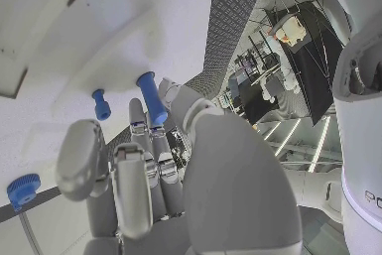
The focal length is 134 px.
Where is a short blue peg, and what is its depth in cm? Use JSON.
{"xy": [102, 104], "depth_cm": 9.6}
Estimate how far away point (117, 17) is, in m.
0.06
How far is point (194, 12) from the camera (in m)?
0.10
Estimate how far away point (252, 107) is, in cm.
290.8
